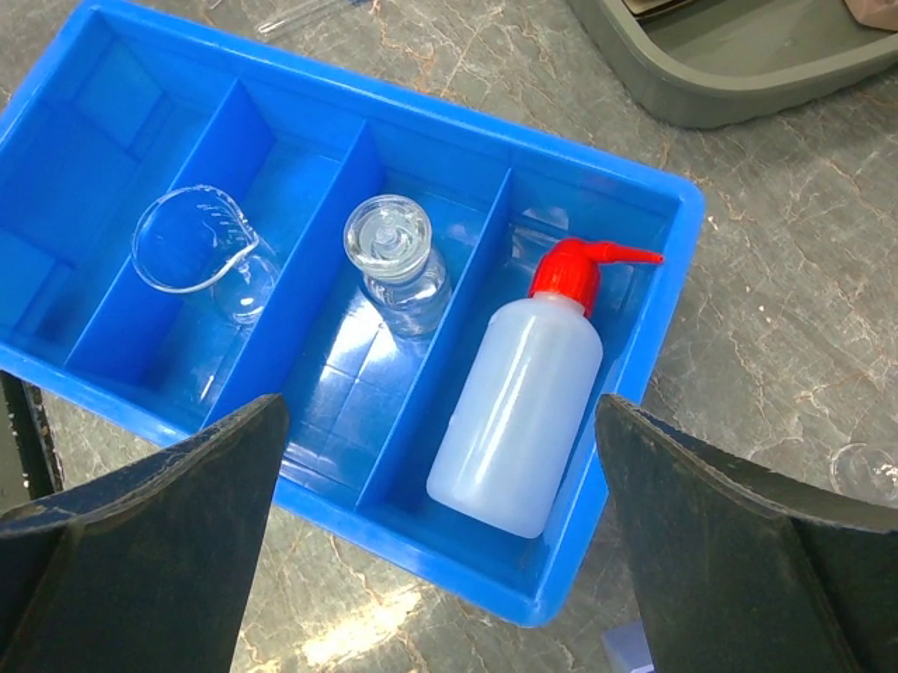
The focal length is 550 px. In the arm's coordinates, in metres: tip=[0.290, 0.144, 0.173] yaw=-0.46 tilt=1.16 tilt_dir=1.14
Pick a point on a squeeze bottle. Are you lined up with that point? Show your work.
Squeeze bottle: pixel (497, 470)
Where the gripper would land if it went straight down: (455, 451)
Error right in the image ≈ 0.018 m
Error up in the image ≈ -0.009 m
Image right, in the arm's axes = (cos(yaw), sin(yaw)) = (cos(-0.46), sin(-0.46)) = (0.896, -0.444)
Image up, in the arm's axes = (-sin(yaw), cos(yaw)) = (0.444, 0.896)
Move = error right × image right + error up × image up = 0.018 × (0.896, -0.444) + (-0.009) × (0.444, 0.896) = (0.012, -0.016) m
New position = tip + move = (0.290, 0.144) + (0.012, -0.016) = (0.302, 0.128) m
Distance to move = √(0.012² + (-0.016)²) = 0.02000 m
Lined up (within 0.02 m)? 0.02000 ≥ 0.02, so no
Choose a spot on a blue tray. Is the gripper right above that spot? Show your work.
Blue tray: pixel (145, 104)
Where the gripper would land if it went straight down: (455, 451)
Error right in the image ≈ -0.199 m
Error up in the image ≈ 0.223 m
Image right, in the arm's axes = (cos(yaw), sin(yaw)) = (cos(-0.46), sin(-0.46)) = (0.896, -0.444)
Image up, in the arm's axes = (-sin(yaw), cos(yaw)) = (0.444, 0.896)
Move = error right × image right + error up × image up = -0.199 × (0.896, -0.444) + 0.223 × (0.444, 0.896) = (-0.079, 0.288) m
New position = tip + move = (0.290, 0.144) + (-0.079, 0.288) = (0.211, 0.432) m
Distance to move = √((-0.079)² + 0.288²) = 0.299 m
Lined up (within 0.02 m)? 0.299 ≥ 0.02, so no
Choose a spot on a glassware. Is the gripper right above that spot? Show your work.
Glassware: pixel (387, 234)
Where the gripper would land if it went straight down: (455, 451)
Error right in the image ≈ -0.027 m
Error up in the image ≈ 0.087 m
Image right, in the arm's axes = (cos(yaw), sin(yaw)) = (cos(-0.46), sin(-0.46)) = (0.896, -0.444)
Image up, in the arm's axes = (-sin(yaw), cos(yaw)) = (0.444, 0.896)
Move = error right × image right + error up × image up = -0.027 × (0.896, -0.444) + 0.087 × (0.444, 0.896) = (0.014, 0.090) m
New position = tip + move = (0.290, 0.144) + (0.014, 0.090) = (0.304, 0.234) m
Distance to move = √(0.014² + 0.090²) = 0.091 m
Lined up (within 0.02 m)? 0.091 ≥ 0.02, so no
